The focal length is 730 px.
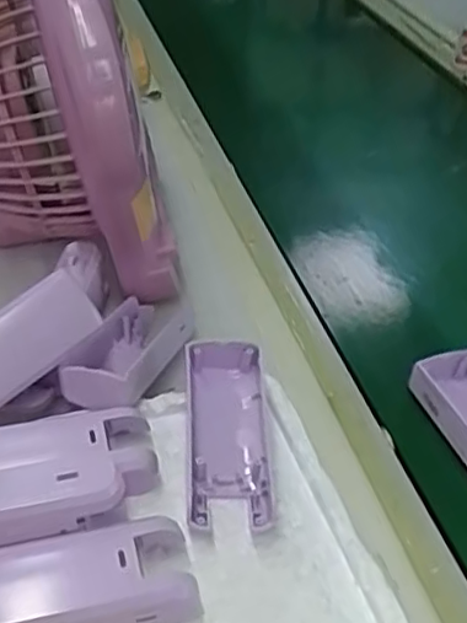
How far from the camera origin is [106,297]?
0.511 meters

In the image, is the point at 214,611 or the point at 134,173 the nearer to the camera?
the point at 214,611

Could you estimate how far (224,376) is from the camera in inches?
16.88

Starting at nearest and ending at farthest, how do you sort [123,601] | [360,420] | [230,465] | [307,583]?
[123,601] < [307,583] < [230,465] < [360,420]

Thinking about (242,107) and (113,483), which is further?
(242,107)

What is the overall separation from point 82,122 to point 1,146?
0.161 feet

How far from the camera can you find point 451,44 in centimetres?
90.5

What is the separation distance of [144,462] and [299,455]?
0.086 meters

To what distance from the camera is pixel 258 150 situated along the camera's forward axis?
1.877 metres

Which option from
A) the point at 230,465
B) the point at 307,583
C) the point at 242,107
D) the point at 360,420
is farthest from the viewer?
the point at 242,107

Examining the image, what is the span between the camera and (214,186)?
63.3 centimetres

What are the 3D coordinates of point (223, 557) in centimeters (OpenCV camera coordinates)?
(-0.6, 12.1, 35.8)

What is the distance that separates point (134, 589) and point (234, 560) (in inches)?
2.41

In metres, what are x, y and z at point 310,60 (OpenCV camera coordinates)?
(0.159, -0.529, 1.558)

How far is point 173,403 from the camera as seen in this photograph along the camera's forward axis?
421mm

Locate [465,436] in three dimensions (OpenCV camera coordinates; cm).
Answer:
(13.2, 7.2, 43.0)

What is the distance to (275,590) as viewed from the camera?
1.141ft

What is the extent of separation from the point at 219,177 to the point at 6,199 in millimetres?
248

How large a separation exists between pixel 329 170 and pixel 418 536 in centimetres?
156.8

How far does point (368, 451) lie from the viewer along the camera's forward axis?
0.443 metres

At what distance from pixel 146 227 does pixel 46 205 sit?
0.065 metres

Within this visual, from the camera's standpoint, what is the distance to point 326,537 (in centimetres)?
36.7

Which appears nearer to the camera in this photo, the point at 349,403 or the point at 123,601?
the point at 123,601
